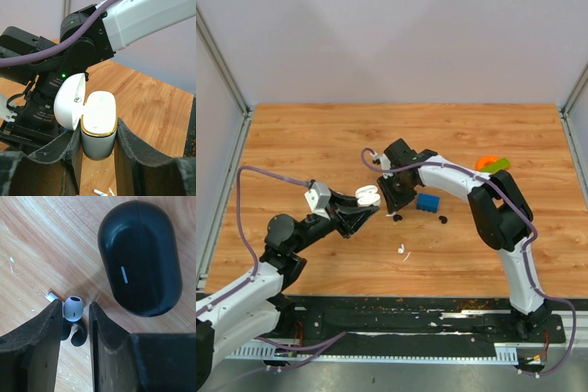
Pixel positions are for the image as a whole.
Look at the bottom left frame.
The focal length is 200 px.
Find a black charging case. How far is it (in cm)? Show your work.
Location: (140, 257)
Opposite edges: (129, 201), (149, 316)
Apparent span = √((149 - 129)² + (316 - 201)²) = 117 px
Real span ≈ 6.4 cm
Distance = focal length · real span / apparent span = 200 · 6.4 / 117 = 10.9 cm
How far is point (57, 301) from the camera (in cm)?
14.4
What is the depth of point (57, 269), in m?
0.146
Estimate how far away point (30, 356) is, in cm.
6.6
